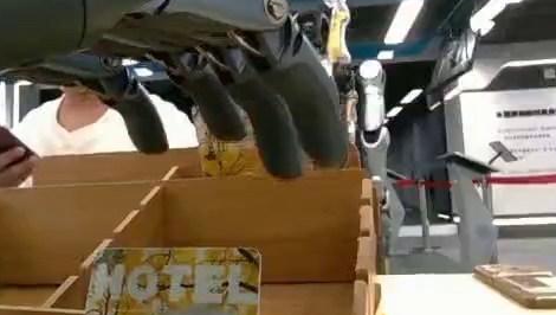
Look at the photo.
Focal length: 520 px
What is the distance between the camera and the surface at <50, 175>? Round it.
12 in
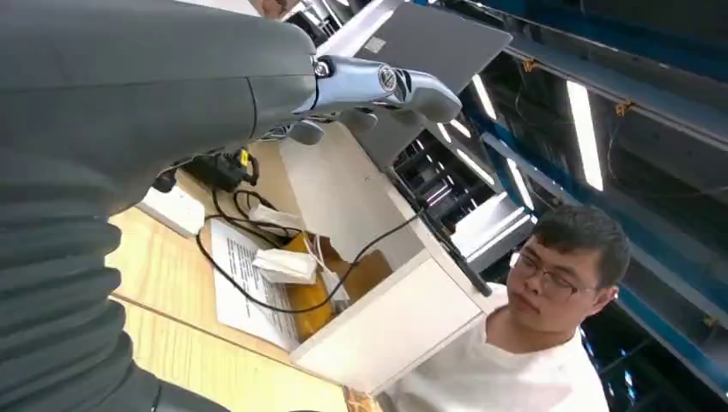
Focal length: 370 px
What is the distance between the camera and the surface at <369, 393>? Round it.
21 in
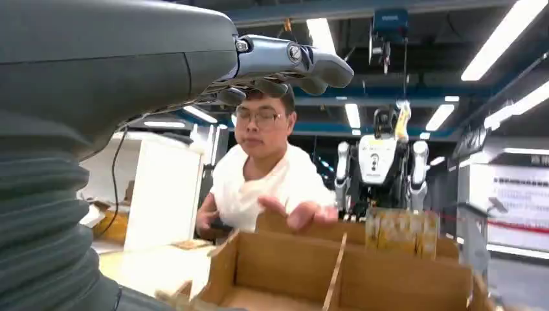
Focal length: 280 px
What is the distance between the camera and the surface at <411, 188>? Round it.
68 in
